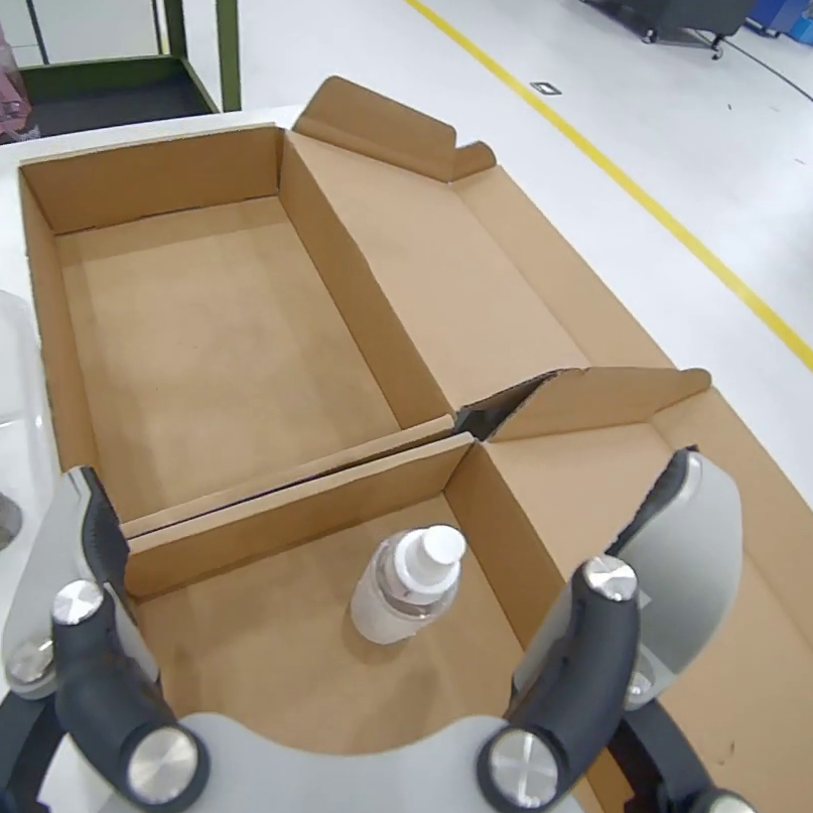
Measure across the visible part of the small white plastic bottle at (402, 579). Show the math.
True size ≈ 4.0 cm
Edges: (368, 561), (451, 606)
Size in pixels = sqrt((451 - 368)^2 + (606 - 561)^2) = 94 px
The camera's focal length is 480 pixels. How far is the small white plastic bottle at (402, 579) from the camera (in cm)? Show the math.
Depth = focal length * true size / size in pixels = 480 * 4.0 / 94 = 20.4 cm
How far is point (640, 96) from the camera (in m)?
2.221
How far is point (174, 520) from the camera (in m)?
0.239
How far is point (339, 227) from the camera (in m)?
0.363
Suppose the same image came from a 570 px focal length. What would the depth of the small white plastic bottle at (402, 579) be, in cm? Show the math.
Depth = focal length * true size / size in pixels = 570 * 4.0 / 94 = 24.3 cm
